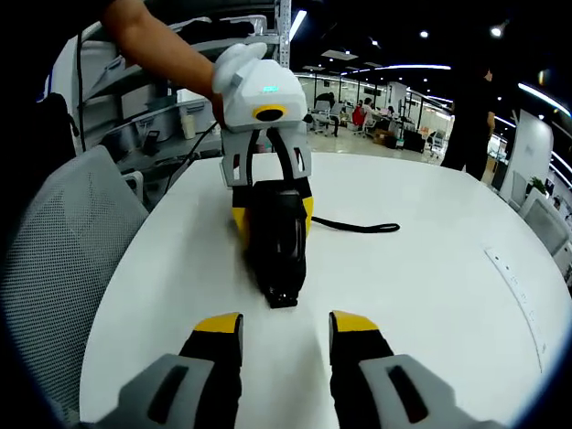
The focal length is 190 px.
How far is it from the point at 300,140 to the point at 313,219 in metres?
0.109

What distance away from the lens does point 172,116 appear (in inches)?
41.47

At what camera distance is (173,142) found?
1.039 meters

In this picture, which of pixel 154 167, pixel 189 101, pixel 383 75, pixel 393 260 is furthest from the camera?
pixel 383 75

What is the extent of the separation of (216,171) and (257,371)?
407 mm

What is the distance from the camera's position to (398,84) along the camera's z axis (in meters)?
4.136

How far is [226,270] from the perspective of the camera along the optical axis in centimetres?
19.3

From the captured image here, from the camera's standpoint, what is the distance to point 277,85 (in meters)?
0.129

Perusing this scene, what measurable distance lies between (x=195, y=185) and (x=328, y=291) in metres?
0.326

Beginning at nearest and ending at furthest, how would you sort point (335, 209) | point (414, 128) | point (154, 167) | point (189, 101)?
point (335, 209) → point (189, 101) → point (154, 167) → point (414, 128)

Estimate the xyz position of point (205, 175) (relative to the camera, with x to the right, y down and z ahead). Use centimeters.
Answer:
(-18.2, -9.0, 40.7)

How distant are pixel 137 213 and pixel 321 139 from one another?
13.265ft

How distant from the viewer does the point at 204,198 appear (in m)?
0.319

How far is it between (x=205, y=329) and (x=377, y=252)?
0.205 meters

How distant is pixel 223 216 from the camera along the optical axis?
27.4cm

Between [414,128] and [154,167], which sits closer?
[154,167]

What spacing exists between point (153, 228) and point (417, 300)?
0.363 meters

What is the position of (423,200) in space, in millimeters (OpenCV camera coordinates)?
(289, -32, 333)

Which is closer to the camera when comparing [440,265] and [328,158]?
[440,265]

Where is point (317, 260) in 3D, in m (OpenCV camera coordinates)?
(0.034, 0.050, 0.208)

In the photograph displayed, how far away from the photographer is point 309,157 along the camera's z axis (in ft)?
0.675

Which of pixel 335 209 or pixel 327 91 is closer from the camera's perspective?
pixel 335 209

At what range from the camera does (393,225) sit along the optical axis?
0.254 m
